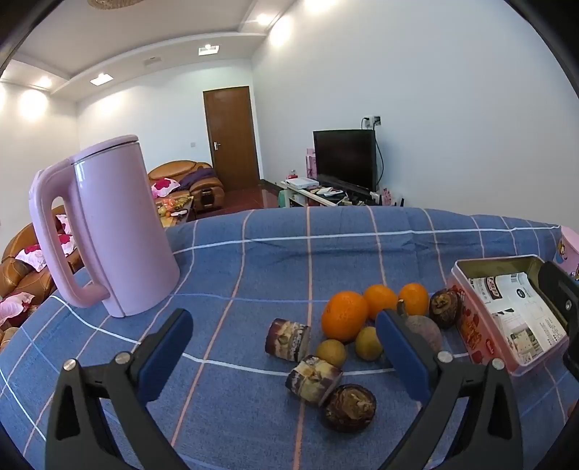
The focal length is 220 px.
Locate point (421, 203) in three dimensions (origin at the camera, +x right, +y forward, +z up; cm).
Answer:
(88.4, 119.5, 27.8)

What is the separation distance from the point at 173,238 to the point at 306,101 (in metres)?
2.397

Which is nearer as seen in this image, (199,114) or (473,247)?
(473,247)

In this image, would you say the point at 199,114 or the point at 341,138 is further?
the point at 199,114

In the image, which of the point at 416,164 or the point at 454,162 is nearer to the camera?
the point at 454,162

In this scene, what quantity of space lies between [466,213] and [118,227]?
1.394 meters

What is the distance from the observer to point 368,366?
156 millimetres

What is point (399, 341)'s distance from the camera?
77mm

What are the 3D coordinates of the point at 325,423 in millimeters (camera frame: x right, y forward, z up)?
(29, 114, -120)

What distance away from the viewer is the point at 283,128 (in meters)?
2.790

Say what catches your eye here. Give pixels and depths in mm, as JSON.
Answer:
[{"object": "fruit", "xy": [344, 322], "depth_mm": 166}, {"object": "blue checked cloth", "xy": [253, 260], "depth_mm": 293}, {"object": "pink kettle", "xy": [109, 231], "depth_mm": 191}]

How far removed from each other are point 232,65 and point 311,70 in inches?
96.84

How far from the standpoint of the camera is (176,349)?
81 millimetres

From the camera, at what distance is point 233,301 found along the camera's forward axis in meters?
0.246

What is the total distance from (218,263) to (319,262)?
0.141 meters

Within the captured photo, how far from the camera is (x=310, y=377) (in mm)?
130

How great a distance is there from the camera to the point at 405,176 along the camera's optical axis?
1256 mm

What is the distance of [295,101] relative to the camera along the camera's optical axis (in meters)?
2.277
